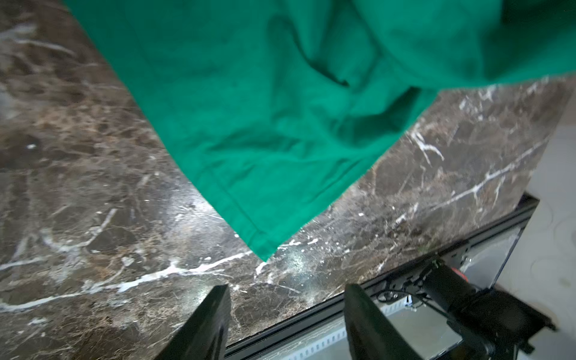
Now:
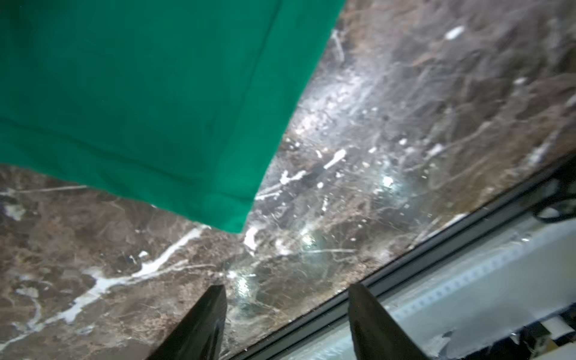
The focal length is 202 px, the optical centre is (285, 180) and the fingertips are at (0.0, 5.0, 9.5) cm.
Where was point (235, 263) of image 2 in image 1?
[243, 280]
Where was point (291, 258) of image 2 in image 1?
[269, 287]
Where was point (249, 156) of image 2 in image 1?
[286, 229]
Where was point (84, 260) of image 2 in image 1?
[177, 252]
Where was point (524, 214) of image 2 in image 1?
[373, 296]
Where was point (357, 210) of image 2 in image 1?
[310, 269]
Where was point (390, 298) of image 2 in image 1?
[304, 336]
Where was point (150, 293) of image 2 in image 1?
[186, 285]
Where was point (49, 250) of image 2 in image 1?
[169, 240]
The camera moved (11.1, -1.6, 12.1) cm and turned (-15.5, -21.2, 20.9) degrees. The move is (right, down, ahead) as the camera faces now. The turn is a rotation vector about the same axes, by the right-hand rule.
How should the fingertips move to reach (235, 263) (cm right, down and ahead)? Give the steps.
Match in image 1: (243, 280)
Lens distortion: small
With the camera's turn undone = (243, 280) rotated by (15.5, 21.2, -20.9) degrees = (344, 215)
Disparity in x = 344 - 235 = 109 px
Pixels from centre = 344 - 285 = 59 px
Depth = (focal length * move right - pixels from centre * move ahead) / disparity = (202 * 11.1 - 59 * 12.1) / 109 = (2242.2 - 713.9) / 109 = 1528.3 / 109 = 14.0 cm
Right of the camera: about -3.5 cm
Down from the camera: about 5.4 cm
Offset = (right, down, depth) - fingertips = (-3.5, 5.4, 14.0) - (0.0, 5.0, 9.5) = (-3.5, 0.4, 4.5) cm
Between the fingers? no
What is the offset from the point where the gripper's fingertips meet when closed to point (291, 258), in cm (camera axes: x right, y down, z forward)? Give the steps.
Match in image 1: (269, 287)
Lens distortion: small
With the camera's turn undone = (269, 287) rotated by (15.5, 21.2, -20.9) degrees = (371, 215)
Disparity in x = 371 - 291 = 80 px
Pixels from centre = 371 - 285 = 86 px
Depth = (focal length * move right - pixels from centre * move ahead) / disparity = (202 * 11.1 - 86 * 12.1) / 80 = (2242.2 - 1040.6) / 80 = 1201.6 / 80 = 15.0 cm
Right of the camera: about 0.4 cm
Down from the camera: about 5.5 cm
Offset = (right, down, depth) - fingertips = (0.4, 5.5, 15.0) - (0.0, 5.0, 9.5) = (0.4, 0.5, 5.5) cm
Between the fingers? no
